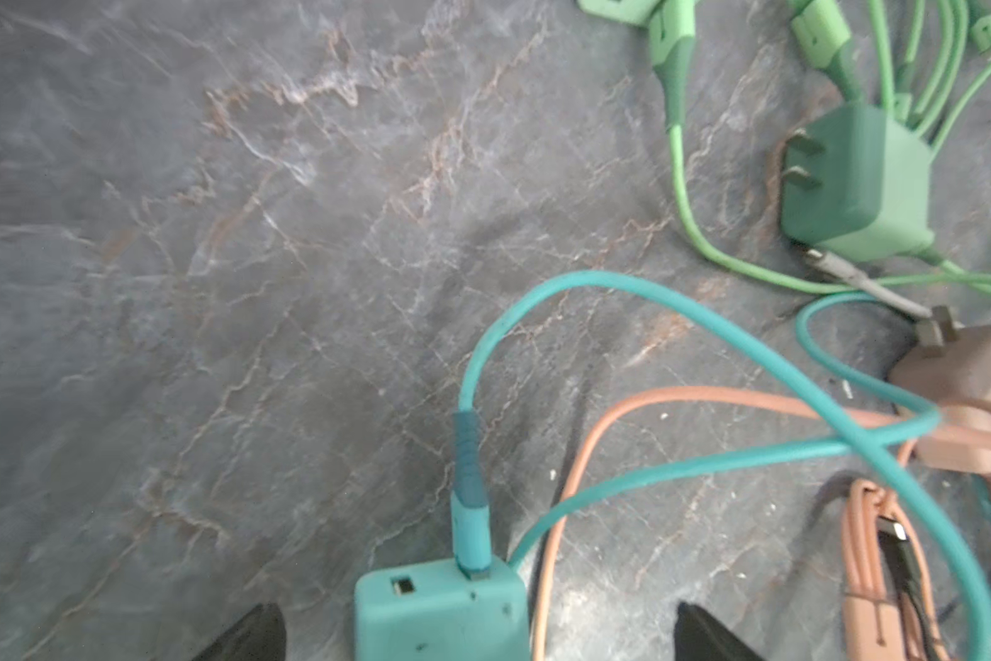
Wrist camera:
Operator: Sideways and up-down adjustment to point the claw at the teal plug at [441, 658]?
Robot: 0.3 inches left, 0.1 inches down
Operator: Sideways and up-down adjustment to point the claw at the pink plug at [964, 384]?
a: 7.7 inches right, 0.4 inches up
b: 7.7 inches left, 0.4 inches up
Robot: a
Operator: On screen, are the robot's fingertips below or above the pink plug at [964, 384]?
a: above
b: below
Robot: b
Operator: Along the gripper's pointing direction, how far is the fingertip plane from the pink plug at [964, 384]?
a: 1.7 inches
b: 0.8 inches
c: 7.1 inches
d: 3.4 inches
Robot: d
